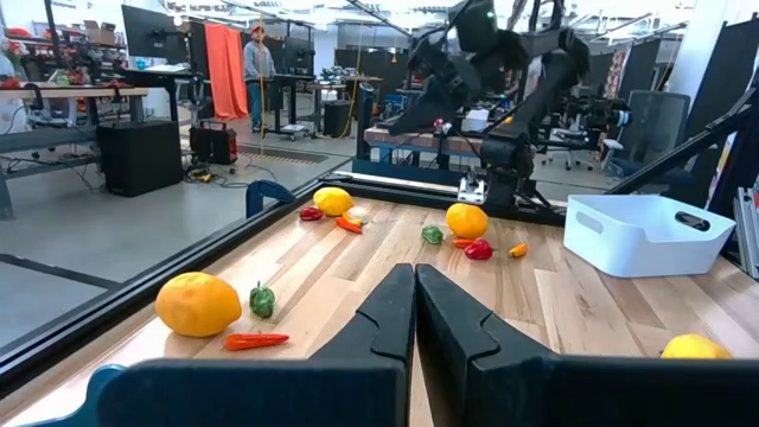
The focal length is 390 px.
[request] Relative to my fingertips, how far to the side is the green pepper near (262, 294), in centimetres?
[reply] Looks like 13.5 centimetres left.
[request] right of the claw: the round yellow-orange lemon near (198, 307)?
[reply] nope
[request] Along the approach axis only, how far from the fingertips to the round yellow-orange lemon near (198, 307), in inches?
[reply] Roughly 7.7 inches.
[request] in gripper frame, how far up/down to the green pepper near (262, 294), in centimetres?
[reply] Move 15.6 centimetres down.
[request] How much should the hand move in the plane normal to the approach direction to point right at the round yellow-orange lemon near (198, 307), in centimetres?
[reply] It's 17.4 centimetres left and 13.6 centimetres down.
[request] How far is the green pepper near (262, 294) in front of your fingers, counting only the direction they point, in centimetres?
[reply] Something like 24.9 centimetres.
